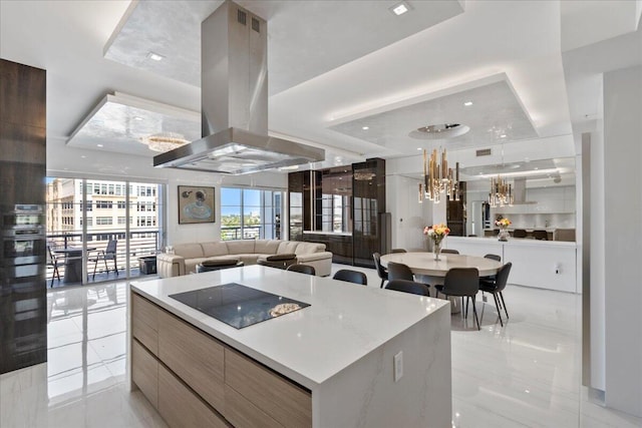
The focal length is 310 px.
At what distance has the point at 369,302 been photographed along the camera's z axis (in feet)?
6.66

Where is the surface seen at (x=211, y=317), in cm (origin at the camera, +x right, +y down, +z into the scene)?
(-62, 58, 173)

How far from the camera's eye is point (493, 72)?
3.24m

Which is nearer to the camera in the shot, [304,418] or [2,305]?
[304,418]

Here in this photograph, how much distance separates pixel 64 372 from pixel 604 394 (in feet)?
15.1

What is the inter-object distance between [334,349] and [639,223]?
2467 millimetres

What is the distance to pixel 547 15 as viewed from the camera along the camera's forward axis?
230 cm

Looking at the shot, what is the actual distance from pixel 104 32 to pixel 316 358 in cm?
303

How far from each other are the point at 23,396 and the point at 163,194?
19.0ft

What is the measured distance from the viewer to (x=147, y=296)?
7.48 ft

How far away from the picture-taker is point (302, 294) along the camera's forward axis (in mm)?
2273

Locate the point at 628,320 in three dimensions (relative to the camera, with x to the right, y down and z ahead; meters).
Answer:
(2.27, 0.78, 2.27)

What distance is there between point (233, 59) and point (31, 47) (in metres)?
2.24

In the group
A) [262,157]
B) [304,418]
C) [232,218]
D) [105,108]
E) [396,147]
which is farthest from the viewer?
[232,218]

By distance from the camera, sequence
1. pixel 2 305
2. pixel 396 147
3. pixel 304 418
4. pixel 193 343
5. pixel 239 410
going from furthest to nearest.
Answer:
pixel 396 147 → pixel 2 305 → pixel 193 343 → pixel 239 410 → pixel 304 418

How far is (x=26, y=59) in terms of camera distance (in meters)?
2.96

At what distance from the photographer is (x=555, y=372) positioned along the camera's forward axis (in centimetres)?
281

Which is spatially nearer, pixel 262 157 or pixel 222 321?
pixel 222 321

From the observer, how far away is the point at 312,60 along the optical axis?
2.52 m

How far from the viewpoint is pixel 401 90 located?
3.78 meters

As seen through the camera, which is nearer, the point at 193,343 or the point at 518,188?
the point at 193,343

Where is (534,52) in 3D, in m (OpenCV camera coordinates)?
(1.96, -1.48, 2.83)

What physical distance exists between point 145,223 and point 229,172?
19.3 feet
